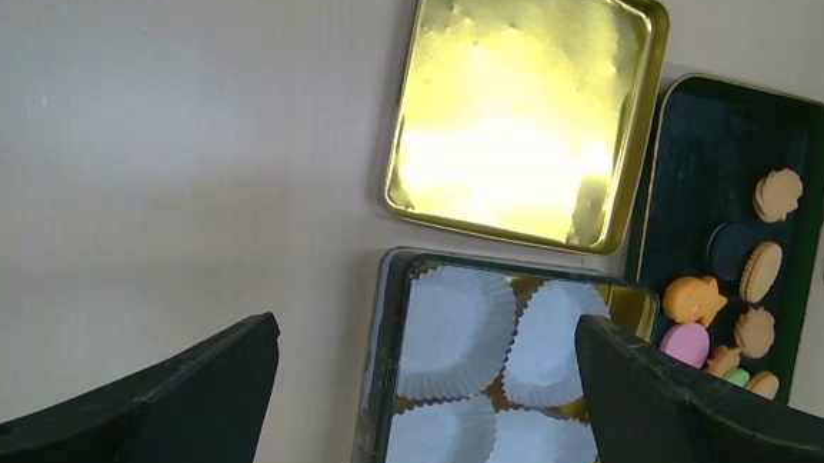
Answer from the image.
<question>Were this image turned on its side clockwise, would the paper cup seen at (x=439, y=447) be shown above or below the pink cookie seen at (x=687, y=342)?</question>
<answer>above</answer>
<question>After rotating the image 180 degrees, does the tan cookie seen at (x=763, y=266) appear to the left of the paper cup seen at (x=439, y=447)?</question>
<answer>yes</answer>
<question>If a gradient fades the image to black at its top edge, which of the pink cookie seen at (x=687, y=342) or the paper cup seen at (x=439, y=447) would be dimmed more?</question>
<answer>the pink cookie</answer>
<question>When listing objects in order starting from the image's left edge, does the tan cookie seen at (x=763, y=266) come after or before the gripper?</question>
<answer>after</answer>
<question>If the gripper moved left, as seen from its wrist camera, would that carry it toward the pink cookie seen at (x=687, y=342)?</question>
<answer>no</answer>
